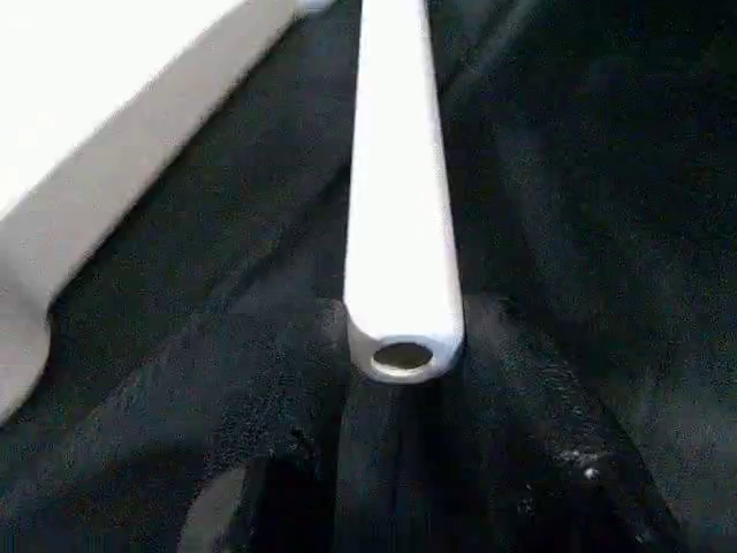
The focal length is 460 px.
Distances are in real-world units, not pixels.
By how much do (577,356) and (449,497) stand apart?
0.197 ft

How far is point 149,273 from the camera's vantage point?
18.3cm

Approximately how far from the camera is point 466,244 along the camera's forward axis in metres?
0.18

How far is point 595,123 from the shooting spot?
223 mm

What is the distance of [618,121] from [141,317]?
0.23 meters

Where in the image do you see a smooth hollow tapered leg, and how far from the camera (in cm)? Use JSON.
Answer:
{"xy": [400, 220], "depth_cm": 11.7}

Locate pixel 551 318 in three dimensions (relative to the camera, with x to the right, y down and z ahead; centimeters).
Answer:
(6.1, 1.3, 15.3)

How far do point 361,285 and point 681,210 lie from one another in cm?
14.6

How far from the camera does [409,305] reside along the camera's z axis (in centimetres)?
10.2

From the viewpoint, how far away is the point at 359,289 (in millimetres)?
107

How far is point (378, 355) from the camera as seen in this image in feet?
0.35

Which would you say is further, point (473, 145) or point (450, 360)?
point (473, 145)

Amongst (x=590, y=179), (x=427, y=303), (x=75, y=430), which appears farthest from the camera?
(x=590, y=179)

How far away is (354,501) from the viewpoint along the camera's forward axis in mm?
122

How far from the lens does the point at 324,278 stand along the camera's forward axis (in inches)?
6.79

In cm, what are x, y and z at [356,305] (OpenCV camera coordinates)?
(-0.3, 0.6, 10.5)

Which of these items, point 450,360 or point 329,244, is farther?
point 329,244

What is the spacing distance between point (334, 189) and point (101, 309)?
0.351 ft
